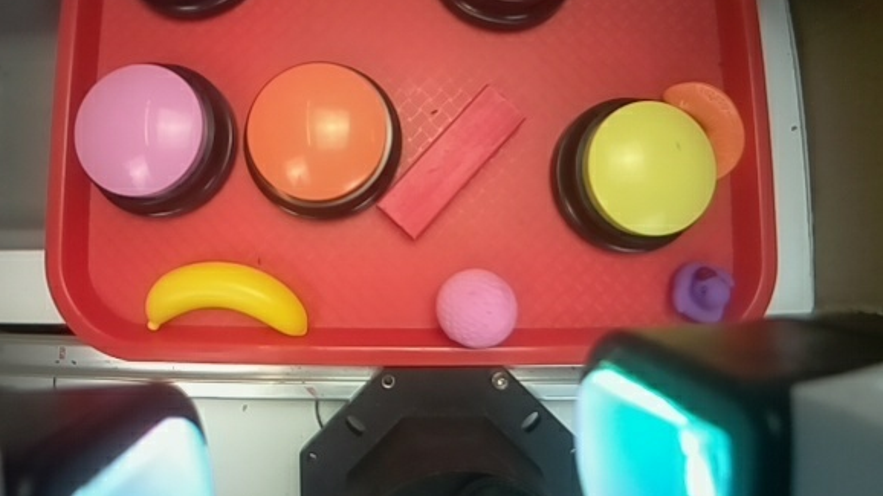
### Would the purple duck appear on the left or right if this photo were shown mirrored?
Left.

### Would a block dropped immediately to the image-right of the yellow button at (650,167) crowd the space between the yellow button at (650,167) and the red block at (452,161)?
No.

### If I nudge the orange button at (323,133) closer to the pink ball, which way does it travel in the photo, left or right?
Right.

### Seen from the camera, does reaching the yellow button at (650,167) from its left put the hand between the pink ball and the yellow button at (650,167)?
Yes.

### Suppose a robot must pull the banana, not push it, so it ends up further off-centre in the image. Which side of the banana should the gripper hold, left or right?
Left.

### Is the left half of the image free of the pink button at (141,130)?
No.

